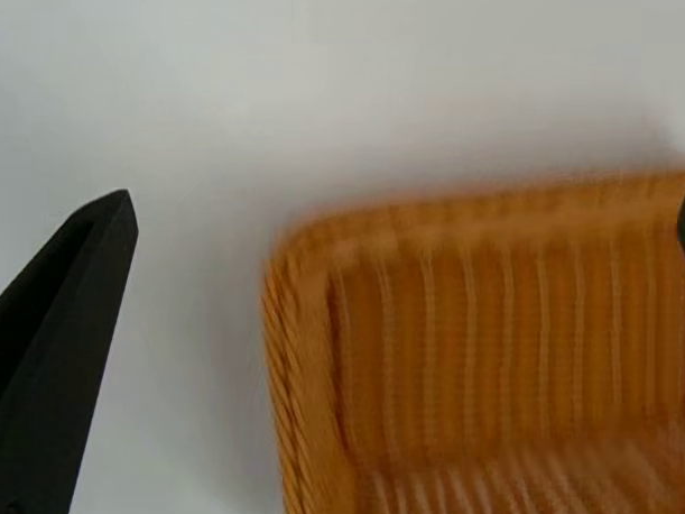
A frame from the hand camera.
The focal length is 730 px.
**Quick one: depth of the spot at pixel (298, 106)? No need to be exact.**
The spot at pixel (298, 106) sits about 0.39 m away.

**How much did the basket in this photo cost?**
Can't tell from the photo.

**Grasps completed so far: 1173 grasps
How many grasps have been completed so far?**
1173 grasps

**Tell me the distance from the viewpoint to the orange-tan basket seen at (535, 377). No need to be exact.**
I'd say 0.43 m.

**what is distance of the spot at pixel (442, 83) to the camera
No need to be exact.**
Maybe 0.40 m.

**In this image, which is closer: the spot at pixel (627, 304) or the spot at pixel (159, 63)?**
That's the spot at pixel (159, 63).

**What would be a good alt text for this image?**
A blurry close-up of an orange-brown ribbed basket on a pale surface, with a black gripper finger at the left.

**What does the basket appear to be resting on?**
The basket appears to be on a plain, whitish surface.

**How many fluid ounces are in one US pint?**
One US pint is 16 US fluid ounces.

